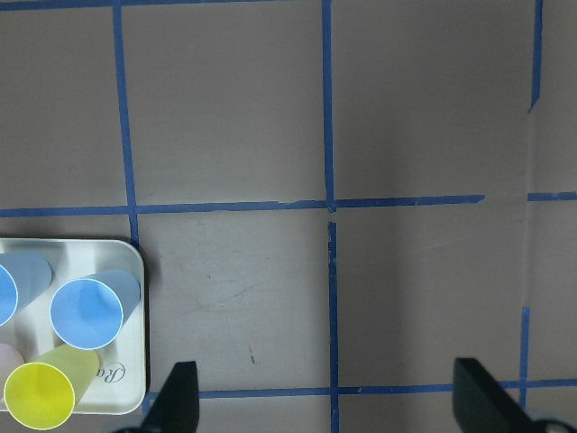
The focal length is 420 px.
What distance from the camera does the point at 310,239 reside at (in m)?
0.51

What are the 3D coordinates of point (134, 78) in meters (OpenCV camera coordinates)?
(-0.181, -0.162, 0.483)

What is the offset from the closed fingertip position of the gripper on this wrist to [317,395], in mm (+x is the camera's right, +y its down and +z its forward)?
(22, 168, 371)

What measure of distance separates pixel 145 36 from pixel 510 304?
541 mm

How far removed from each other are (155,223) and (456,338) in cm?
39.8

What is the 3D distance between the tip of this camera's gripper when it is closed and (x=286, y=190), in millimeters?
351

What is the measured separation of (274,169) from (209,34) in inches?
6.66

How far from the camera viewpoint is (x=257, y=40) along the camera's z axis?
47.8 centimetres

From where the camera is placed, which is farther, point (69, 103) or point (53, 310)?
point (69, 103)

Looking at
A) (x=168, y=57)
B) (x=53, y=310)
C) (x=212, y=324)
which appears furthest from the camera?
(x=212, y=324)

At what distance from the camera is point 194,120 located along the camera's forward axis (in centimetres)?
48.9

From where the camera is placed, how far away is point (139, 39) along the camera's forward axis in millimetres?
478

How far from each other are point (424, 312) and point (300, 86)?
0.31 m

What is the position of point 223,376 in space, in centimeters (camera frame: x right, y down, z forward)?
(-8.6, 20.0, 52.8)

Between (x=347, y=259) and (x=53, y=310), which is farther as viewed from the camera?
(x=347, y=259)

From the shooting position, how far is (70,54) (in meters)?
0.48

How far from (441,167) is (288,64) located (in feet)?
0.71

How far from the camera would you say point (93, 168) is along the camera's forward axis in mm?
496

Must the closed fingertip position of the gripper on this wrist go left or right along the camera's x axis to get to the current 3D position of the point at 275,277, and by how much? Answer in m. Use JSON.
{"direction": "left", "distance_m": 0.032}

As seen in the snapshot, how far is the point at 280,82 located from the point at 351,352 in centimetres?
33.9

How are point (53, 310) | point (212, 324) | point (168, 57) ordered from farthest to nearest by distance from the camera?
point (212, 324)
point (168, 57)
point (53, 310)

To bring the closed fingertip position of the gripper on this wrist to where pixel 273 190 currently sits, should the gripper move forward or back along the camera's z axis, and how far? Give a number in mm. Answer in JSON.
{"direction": "forward", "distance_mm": 339}

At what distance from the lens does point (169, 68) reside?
0.48 meters

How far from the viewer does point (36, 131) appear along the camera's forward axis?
19.31 inches

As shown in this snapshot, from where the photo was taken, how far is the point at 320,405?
20.95 inches

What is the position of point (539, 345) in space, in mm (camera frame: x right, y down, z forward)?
(312, 161, 524)
